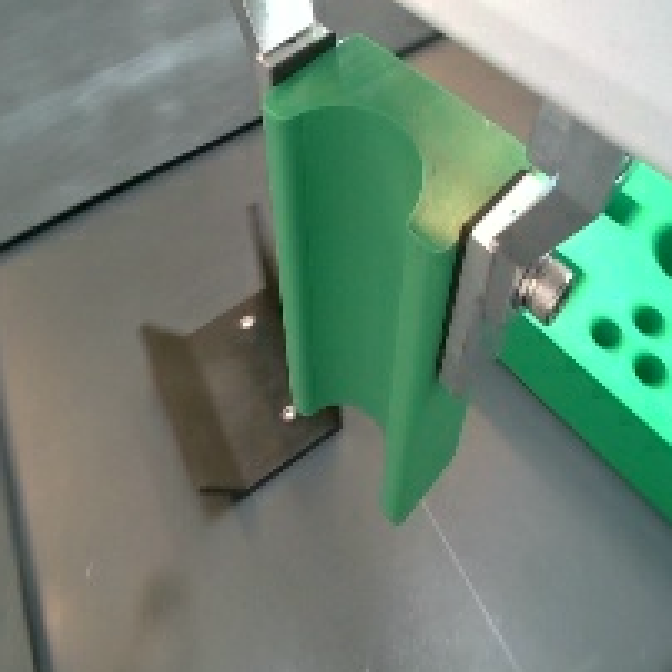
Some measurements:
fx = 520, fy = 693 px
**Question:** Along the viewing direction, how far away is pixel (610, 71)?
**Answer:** The depth is 66 millimetres.

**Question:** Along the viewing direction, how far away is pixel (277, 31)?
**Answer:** The depth is 139 millimetres.

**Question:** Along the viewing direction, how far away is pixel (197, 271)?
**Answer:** The depth is 465 millimetres.

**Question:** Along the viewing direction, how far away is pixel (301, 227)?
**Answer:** The depth is 153 millimetres.

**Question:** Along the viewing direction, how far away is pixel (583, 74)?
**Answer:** The depth is 69 millimetres.

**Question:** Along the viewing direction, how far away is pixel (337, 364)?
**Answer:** The depth is 192 millimetres.

